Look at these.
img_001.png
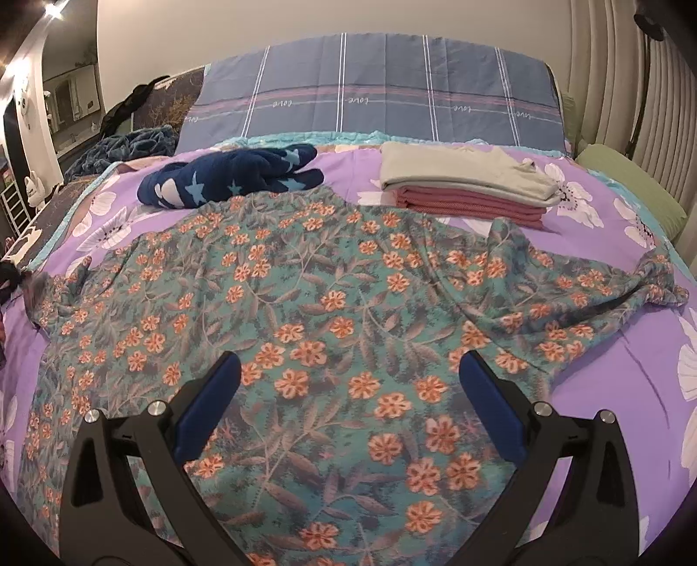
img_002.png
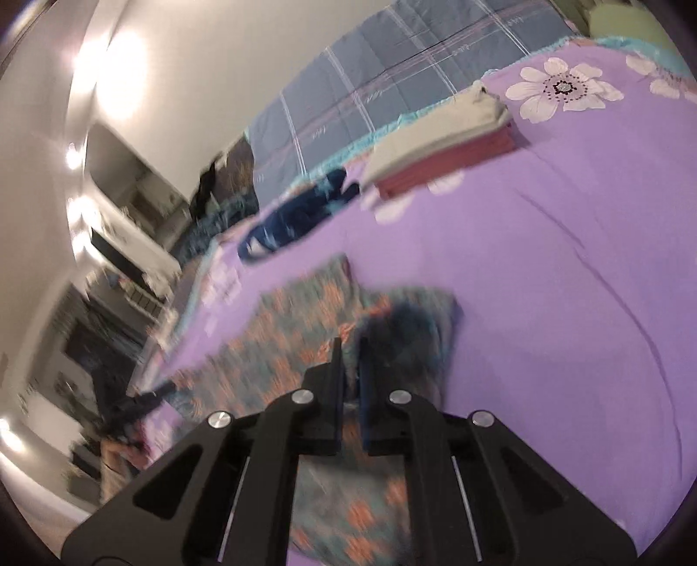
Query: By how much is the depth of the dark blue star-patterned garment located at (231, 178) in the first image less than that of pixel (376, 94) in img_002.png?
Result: 0.448 m
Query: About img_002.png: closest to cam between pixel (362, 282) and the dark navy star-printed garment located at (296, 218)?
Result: Pixel (362, 282)
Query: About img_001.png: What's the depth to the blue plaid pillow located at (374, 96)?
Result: 0.730 m
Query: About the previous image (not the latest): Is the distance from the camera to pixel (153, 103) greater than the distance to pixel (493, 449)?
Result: Yes
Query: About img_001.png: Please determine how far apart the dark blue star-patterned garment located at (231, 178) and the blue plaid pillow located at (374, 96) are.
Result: 0.658 m
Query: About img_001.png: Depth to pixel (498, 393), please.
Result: 0.076 m
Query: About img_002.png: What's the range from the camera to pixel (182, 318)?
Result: 0.851 m
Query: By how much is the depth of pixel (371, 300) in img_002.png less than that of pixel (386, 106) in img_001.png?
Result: 0.504 m
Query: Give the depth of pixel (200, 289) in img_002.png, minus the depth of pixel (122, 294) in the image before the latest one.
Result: 0.659 m
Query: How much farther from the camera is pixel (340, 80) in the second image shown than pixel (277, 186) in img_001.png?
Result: 0.426 m
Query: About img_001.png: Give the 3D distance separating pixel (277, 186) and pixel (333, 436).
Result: 0.343 m
